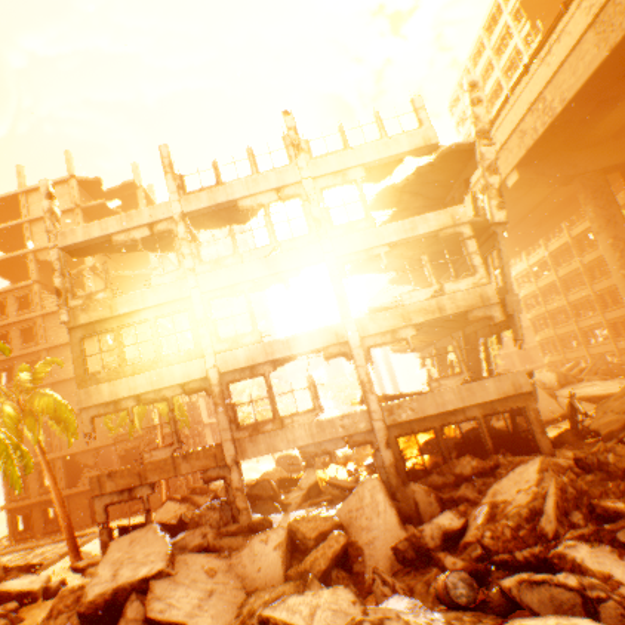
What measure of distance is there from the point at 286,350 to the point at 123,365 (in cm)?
591

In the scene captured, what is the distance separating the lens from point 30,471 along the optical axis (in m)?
12.5

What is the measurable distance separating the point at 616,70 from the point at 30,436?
35420 millimetres

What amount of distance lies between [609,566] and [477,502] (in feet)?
19.8

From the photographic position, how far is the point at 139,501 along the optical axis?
130ft

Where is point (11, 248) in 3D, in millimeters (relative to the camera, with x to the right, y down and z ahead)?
(-31122, -6639, 45165)

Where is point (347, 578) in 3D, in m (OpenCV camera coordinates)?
(0.76, 6.51, 11.90)

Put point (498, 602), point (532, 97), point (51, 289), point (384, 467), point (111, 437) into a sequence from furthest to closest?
1. point (51, 289)
2. point (111, 437)
3. point (532, 97)
4. point (384, 467)
5. point (498, 602)

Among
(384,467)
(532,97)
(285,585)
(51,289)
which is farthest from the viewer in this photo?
(51,289)

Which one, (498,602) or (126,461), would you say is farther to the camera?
(126,461)

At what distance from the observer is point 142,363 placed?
16.4 meters

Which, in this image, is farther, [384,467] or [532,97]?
[532,97]

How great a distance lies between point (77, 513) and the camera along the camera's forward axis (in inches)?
1448

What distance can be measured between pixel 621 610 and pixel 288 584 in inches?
283

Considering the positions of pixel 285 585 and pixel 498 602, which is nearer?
pixel 498 602

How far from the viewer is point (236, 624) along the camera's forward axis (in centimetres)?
1093

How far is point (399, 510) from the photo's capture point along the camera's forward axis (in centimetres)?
1437

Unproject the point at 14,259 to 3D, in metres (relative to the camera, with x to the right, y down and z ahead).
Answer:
(-28.14, -4.95, 41.28)

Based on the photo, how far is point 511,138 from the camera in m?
30.1

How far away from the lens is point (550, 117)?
26.5 metres

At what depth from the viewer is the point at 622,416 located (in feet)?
52.6

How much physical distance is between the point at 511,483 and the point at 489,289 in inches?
270

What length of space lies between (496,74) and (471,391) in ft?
177
